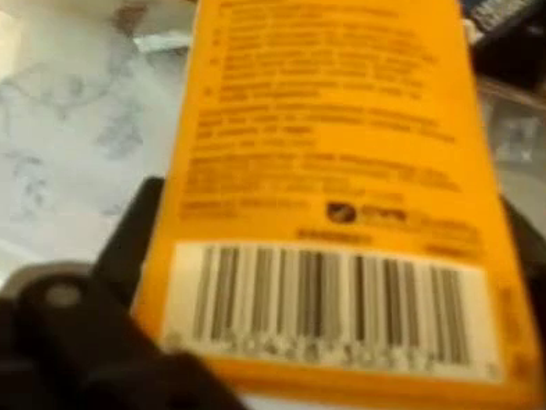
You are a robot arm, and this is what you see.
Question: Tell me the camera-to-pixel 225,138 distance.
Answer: approximately 149 millimetres

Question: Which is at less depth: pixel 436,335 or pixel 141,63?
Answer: pixel 436,335

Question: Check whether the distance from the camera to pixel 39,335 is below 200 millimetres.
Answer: yes

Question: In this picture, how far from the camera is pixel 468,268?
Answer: approximately 136 millimetres

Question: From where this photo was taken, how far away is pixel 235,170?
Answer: approximately 145 millimetres

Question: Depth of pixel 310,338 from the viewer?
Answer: approximately 127 millimetres

